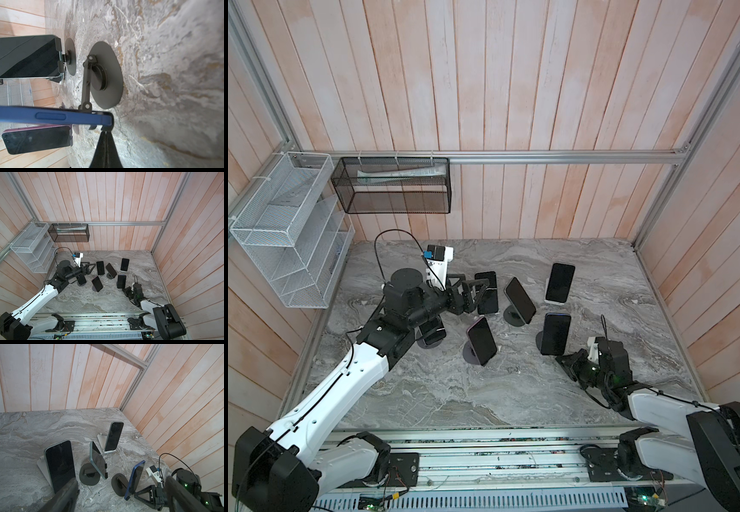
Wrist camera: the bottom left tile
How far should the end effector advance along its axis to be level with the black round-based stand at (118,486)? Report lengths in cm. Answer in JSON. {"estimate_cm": 21.0}
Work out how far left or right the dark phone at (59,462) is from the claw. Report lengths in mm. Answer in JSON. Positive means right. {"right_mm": -177}
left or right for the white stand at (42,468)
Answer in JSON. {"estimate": "left"}
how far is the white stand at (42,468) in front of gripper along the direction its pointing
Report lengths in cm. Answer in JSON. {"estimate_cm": 17.8}
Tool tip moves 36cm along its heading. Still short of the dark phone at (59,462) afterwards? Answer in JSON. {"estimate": false}
